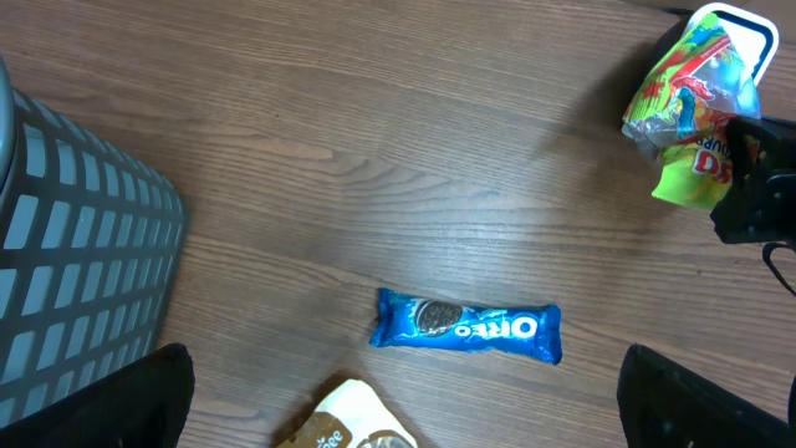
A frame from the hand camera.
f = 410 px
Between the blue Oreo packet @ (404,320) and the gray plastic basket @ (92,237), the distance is 25.9 centimeters.
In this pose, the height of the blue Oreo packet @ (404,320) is 4.1 centimeters.
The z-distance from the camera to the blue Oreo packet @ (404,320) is 39.6 centimeters.
